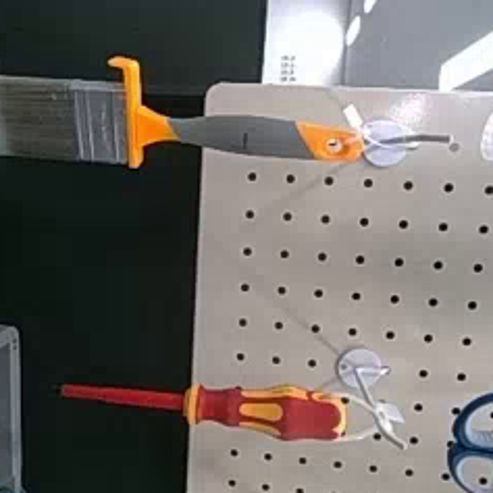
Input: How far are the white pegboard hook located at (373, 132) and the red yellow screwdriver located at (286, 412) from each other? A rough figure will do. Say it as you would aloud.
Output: twenty-one centimetres
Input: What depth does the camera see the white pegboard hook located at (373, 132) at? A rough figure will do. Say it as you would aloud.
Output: thirty-three centimetres
